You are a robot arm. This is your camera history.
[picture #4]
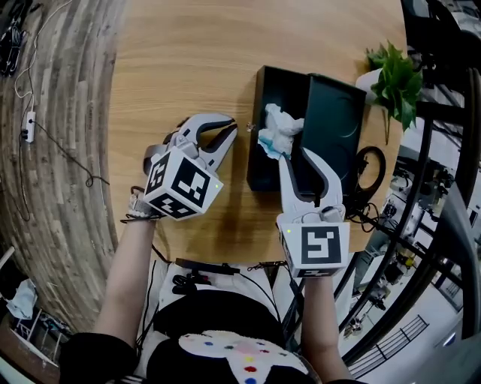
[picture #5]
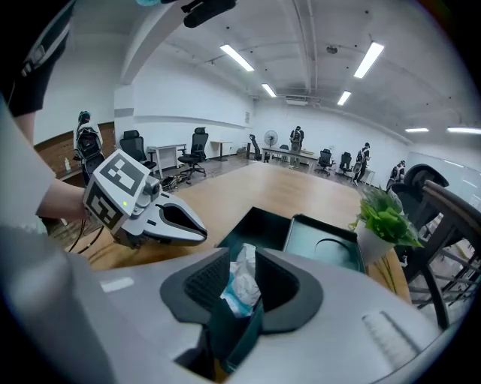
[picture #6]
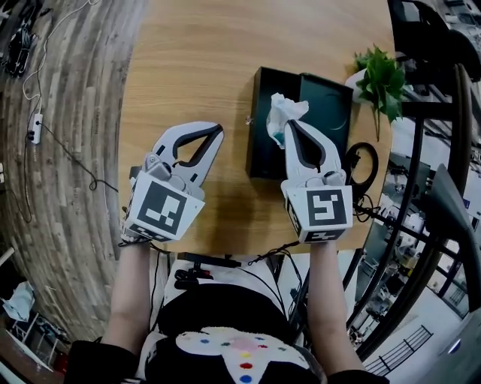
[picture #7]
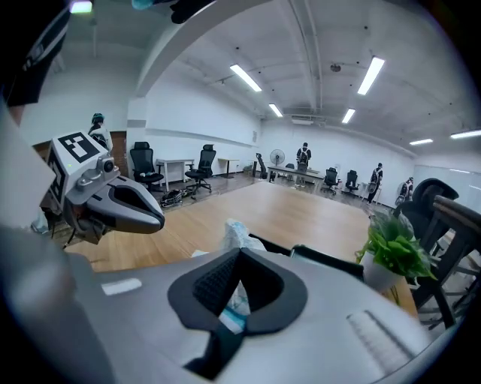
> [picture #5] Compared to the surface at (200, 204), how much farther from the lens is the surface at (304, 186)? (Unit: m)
0.2
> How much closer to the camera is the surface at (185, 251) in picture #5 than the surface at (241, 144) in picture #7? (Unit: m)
4.4
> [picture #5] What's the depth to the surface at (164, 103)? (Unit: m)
2.0
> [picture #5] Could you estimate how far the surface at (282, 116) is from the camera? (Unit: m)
4.4
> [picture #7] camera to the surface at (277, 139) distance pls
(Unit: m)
5.0
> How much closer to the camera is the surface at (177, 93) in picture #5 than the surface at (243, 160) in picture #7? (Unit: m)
2.9
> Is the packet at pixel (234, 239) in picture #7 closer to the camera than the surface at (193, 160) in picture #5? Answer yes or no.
Yes.
